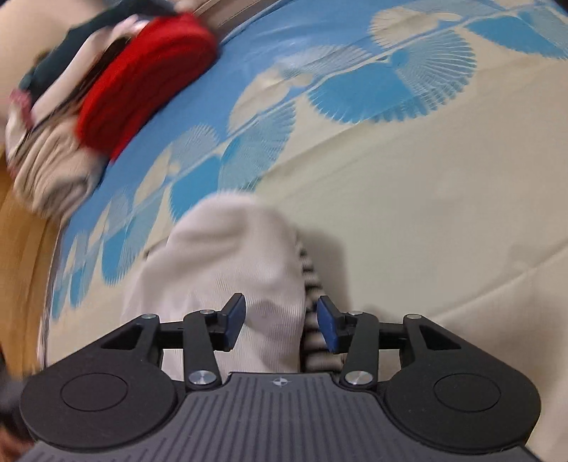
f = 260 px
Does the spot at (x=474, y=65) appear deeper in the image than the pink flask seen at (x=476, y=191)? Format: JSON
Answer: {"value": null}
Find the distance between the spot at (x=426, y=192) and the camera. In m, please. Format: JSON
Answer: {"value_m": 0.206}
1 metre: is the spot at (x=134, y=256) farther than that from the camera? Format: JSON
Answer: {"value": false}
